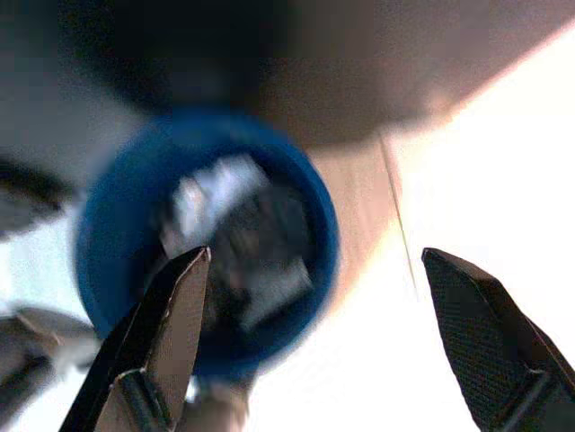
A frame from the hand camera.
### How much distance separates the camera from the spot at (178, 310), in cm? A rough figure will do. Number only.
8

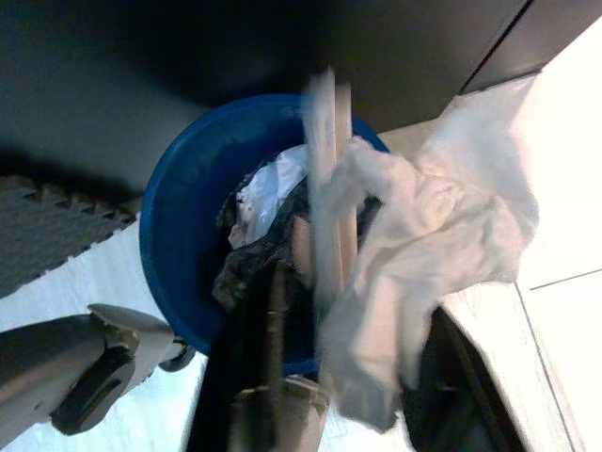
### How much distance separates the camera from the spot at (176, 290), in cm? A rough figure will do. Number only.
45

